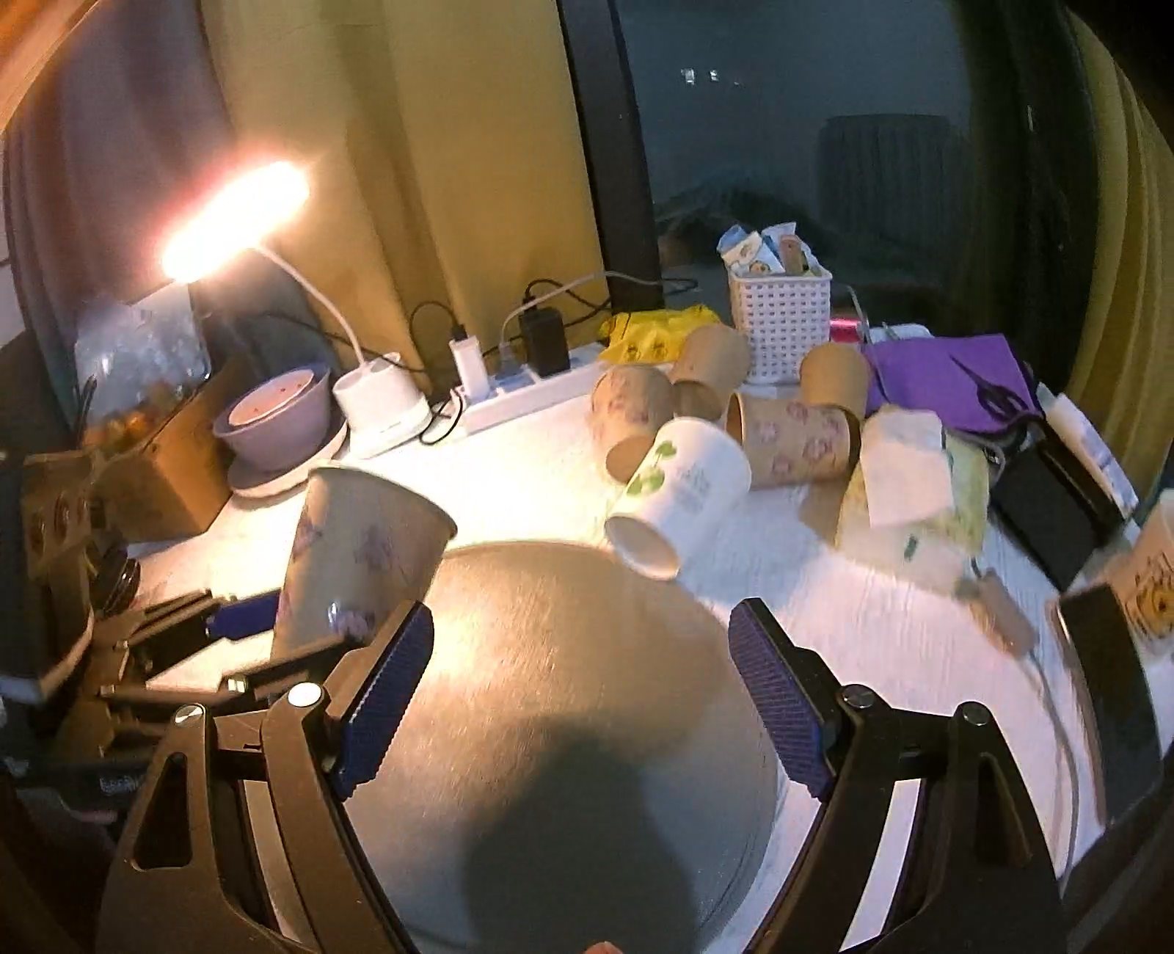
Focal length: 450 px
Can you estimate how wide the white cup at 695,472 actually is? A rough figure will do. Spell it out. six centimetres
Along whichever side is longest, how long is the white cup at 695,472? A rough figure will do. Spell it out. ten centimetres
